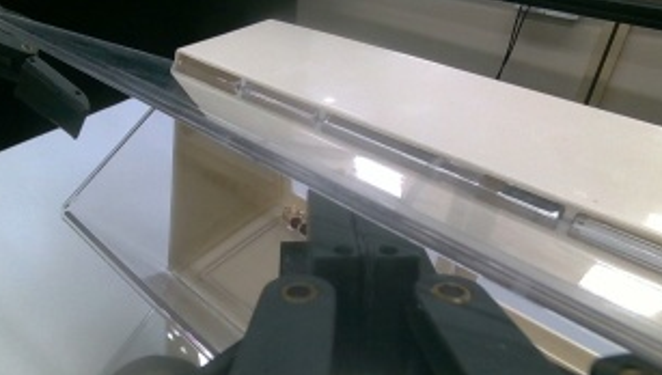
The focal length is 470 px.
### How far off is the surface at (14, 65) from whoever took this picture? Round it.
9 inches

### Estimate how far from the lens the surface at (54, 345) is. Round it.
15 inches

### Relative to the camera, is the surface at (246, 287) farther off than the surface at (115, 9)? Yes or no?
No

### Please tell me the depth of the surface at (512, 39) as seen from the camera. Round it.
60 inches

